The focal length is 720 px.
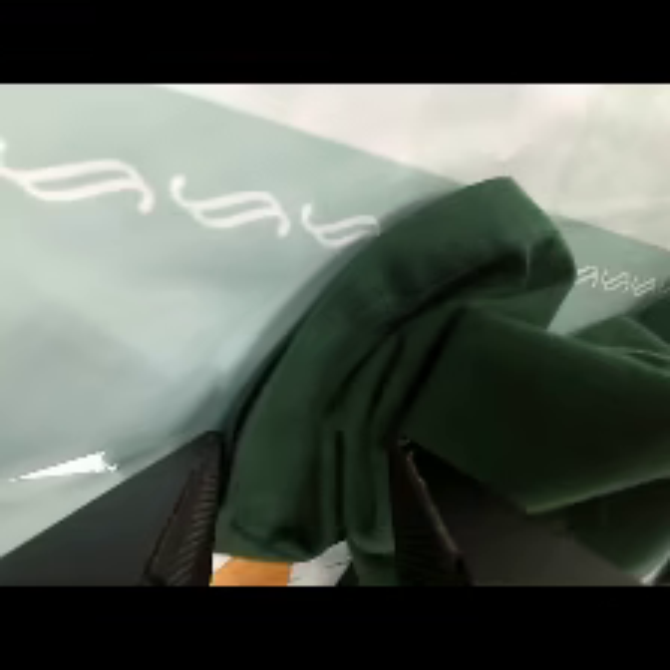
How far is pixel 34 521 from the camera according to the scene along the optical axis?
0.510ft

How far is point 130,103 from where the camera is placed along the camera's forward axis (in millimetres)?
124

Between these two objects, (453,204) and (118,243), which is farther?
(453,204)

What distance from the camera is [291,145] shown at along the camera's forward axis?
0.149m

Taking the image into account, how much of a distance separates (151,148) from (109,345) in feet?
0.134

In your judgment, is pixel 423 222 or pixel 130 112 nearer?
pixel 130 112

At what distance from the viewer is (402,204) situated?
17.9 centimetres

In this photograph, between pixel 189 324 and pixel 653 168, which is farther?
pixel 653 168

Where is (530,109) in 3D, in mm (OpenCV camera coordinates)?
(59, -64, 193)

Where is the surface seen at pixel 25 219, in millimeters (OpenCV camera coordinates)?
(-49, -22, 123)

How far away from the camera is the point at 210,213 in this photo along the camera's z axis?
0.475 feet

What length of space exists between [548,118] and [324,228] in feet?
0.263

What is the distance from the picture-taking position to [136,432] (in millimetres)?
161

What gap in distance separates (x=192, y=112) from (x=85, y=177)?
2.3 centimetres

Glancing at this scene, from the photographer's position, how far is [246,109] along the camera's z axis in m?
0.139

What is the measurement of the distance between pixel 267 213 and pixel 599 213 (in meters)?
0.140

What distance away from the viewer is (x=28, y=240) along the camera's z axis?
12.5cm

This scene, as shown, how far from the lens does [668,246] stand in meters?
0.290

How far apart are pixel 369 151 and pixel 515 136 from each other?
0.054m

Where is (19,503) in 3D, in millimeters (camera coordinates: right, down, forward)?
(-62, 33, 151)
